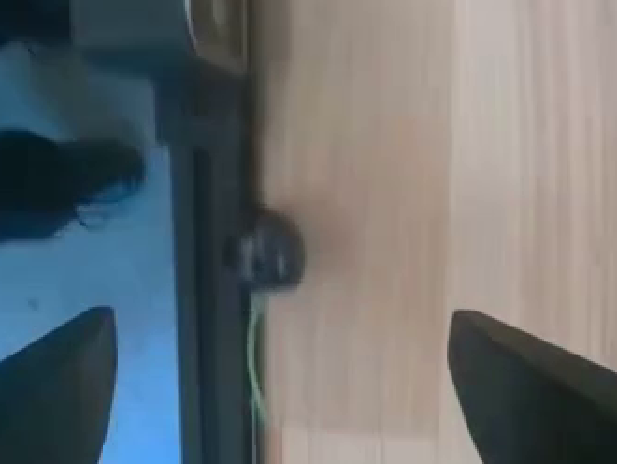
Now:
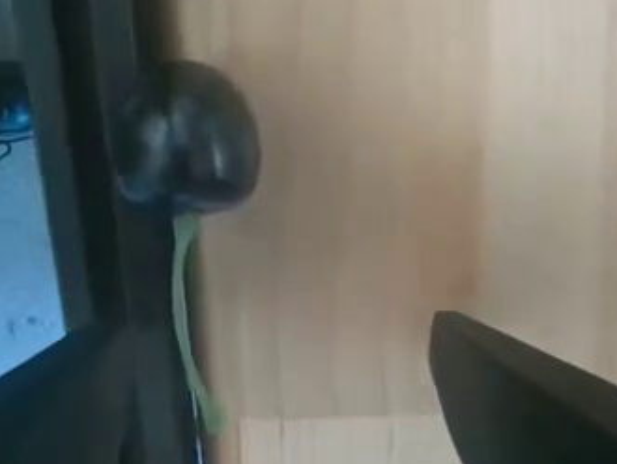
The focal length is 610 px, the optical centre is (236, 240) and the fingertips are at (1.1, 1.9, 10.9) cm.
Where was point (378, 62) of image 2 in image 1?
[382, 210]
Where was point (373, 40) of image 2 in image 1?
[380, 197]
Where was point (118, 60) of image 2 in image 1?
[227, 208]
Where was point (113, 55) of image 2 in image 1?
[224, 207]
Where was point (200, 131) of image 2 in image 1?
[272, 249]
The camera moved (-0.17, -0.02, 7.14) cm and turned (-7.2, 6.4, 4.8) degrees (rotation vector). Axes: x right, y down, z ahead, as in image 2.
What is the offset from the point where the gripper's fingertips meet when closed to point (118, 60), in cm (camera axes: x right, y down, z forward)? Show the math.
Match in image 1: (227, 208)
Lens distortion: small
Corrected for the turn = (227, 208) rotated by (7.2, -6.4, -4.8) degrees = (152, 133)
Disparity in y = 133 − 60 = 73 px
Pixels from centre = 133 − 240 = -107 px
Depth = (focal length × move down − pixels from centre × move ahead) / disparity = (610 × (-0.02) − (-107) × 7.14) / 73 = (-12.2 − (-763.98)) / 73 = 751.78 / 73 = 10.3 cm
Right of the camera = (x − centre x) × depth / focal length = (118 − 236) × 10.3 / 610 = -2.0 cm
Down from the camera = (y − centre y) × depth / focal length = (60 − 240) × 10.3 / 610 = -3.0 cm
From the fingertips = (right, down, depth) − fingertips = (-2.0, -3.0, 10.3) − (1.1, 1.9, 10.9) = (-3.1, -4.9, -0.6) cm
Between the fingers? no
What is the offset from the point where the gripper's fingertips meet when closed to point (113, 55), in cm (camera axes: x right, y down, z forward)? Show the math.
Match in image 1: (224, 207)
Lens distortion: small
Corrected for the turn = (224, 207) rotated by (7.2, -6.4, -4.8) degrees = (149, 133)
Disparity in y = 133 − 55 = 78 px
Pixels from centre = 133 − 240 = -107 px
Depth = (focal length × move down − pixels from centre × move ahead) / disparity = (610 × (-0.02) − (-107) × 7.14) / 78 = (-12.2 − (-763.98)) / 78 = 751.78 / 78 = 9.6 cm
Right of the camera = (x − centre x) × depth / focal length = (113 − 236) × 9.6 / 610 = -1.9 cm
Down from the camera = (y − centre y) × depth / focal length = (55 − 240) × 9.6 / 610 = -2.9 cm
From the fingertips = (right, down, depth) − fingertips = (-1.9, -2.9, 9.6) − (1.1, 1.9, 10.9) = (-3.0, -4.8, -1.3) cm
Between the fingers? no
